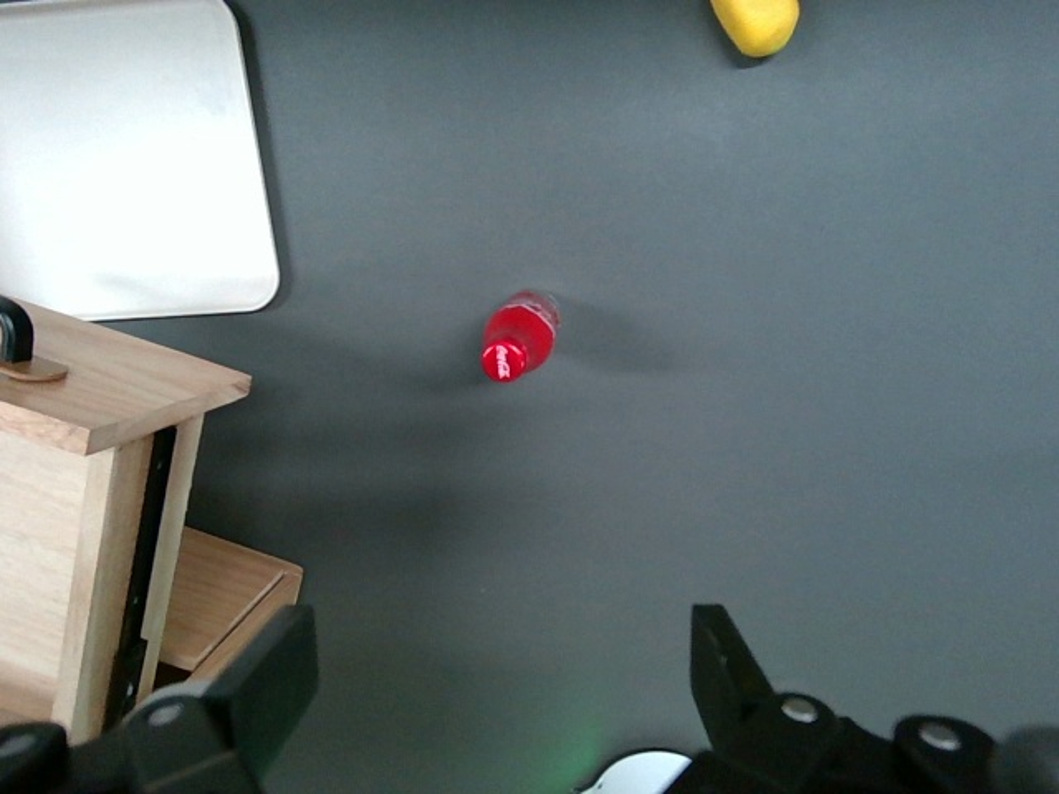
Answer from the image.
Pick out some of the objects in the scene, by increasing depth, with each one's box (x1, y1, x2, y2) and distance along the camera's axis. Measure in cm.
1. wooden cabinet: [0, 303, 250, 741], 33.9 cm
2. red bottle: [482, 291, 559, 382], 41.5 cm
3. white object: [0, 0, 280, 319], 57.4 cm

